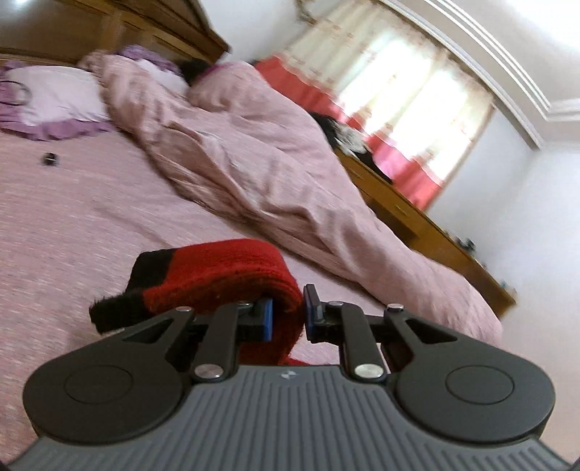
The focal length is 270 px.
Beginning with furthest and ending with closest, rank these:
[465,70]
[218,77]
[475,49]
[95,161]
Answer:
1. [465,70]
2. [475,49]
3. [218,77]
4. [95,161]

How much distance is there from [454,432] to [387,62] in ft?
9.883

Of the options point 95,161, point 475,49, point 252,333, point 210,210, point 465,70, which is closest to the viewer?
point 252,333

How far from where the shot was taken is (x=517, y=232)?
198.6cm

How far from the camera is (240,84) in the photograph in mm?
1089

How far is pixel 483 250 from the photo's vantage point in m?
2.336

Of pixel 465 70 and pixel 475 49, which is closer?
pixel 475 49

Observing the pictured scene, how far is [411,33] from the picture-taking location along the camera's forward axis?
2121mm

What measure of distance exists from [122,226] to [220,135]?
0.382 metres

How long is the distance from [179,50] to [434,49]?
2.527 metres

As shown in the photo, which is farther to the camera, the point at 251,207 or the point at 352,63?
the point at 352,63

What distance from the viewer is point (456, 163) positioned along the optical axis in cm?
240.3

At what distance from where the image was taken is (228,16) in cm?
145.8

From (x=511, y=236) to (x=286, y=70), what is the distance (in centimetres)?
277.9

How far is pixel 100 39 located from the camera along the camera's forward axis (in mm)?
672

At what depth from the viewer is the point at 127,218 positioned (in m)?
0.407

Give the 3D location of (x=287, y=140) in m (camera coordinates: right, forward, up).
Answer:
(-0.009, 1.027, 0.343)

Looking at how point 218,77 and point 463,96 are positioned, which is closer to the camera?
point 218,77

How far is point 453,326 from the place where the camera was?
0.740 meters

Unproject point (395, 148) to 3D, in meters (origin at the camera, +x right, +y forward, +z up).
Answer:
(1.065, 2.511, 0.795)

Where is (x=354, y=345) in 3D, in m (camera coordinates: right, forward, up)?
(0.019, 0.072, -0.034)

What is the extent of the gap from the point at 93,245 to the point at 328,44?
2781 millimetres

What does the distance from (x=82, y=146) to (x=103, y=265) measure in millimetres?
366
